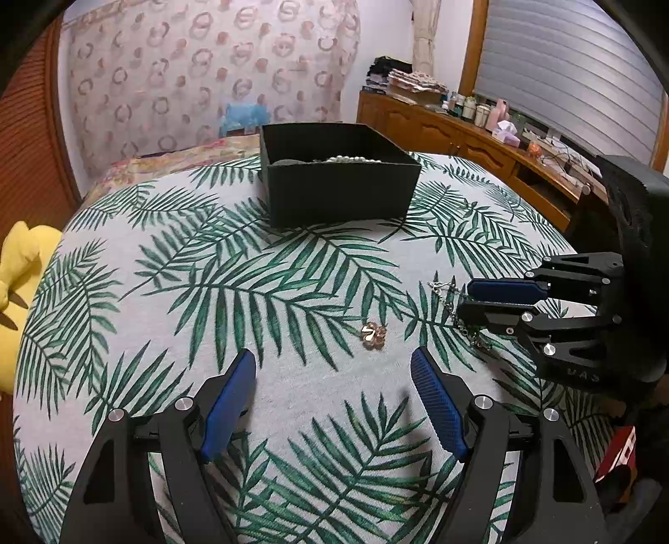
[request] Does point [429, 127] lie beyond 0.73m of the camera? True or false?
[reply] true
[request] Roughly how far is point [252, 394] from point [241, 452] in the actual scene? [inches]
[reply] 1.2in
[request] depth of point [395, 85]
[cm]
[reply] 141.1cm
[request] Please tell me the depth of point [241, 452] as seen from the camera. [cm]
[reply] 9.8cm
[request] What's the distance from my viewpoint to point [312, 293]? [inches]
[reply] 6.5in
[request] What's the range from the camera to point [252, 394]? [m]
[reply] 0.118m
